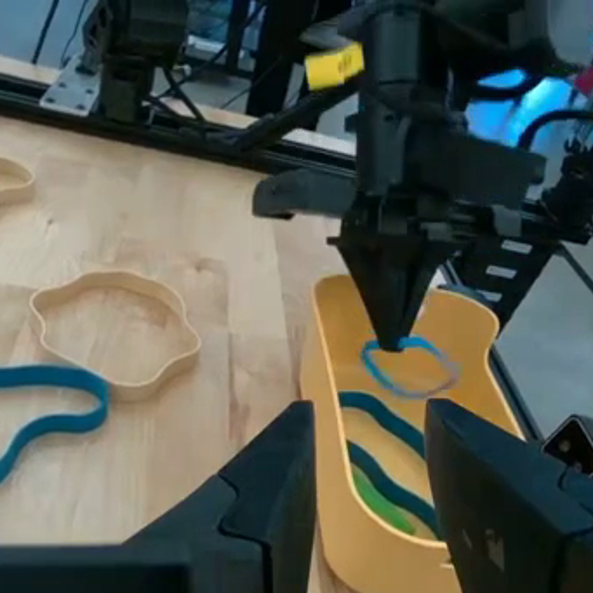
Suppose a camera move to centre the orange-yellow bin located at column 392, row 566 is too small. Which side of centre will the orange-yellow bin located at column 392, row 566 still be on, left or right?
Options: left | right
right
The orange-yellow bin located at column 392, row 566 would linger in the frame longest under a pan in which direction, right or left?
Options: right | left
right
